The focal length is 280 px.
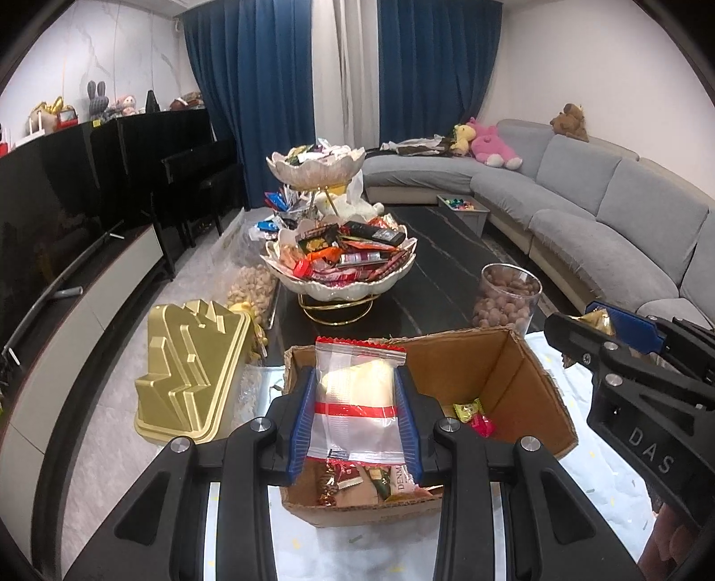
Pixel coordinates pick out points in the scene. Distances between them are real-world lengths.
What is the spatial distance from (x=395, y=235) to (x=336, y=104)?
212.0 cm

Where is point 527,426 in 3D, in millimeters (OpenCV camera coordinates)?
(178, 126, 221)

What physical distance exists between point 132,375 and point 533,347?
1382 mm

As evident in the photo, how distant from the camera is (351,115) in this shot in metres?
1.99

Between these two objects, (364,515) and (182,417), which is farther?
(182,417)

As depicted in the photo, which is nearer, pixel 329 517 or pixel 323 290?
pixel 329 517

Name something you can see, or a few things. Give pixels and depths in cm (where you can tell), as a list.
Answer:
- clear packet [358, 402]
- cardboard box [527, 380]: 22.8 cm
- tiered tray [342, 291]: 41.1 cm

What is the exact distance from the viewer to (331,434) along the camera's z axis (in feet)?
0.35

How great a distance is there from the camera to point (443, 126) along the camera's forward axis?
2.13 m

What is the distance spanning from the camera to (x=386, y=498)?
238 millimetres

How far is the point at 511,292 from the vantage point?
0.38m

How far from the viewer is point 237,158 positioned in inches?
82.62

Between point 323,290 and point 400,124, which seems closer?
point 323,290

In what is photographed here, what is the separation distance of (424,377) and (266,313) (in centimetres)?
33.9

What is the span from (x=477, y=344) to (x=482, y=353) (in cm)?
1.8

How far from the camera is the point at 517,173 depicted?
67.28 inches

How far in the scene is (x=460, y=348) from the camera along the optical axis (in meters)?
0.27

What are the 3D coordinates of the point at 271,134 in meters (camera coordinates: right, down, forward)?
(-0.725, -1.472, 1.986)
